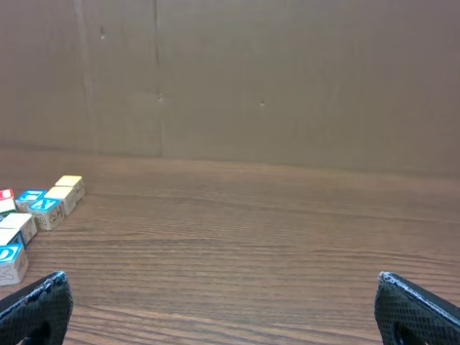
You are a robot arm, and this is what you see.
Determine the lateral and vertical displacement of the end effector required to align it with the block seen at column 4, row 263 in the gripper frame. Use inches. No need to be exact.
left by 9 in; down by 6 in

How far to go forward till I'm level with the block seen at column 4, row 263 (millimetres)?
178 mm

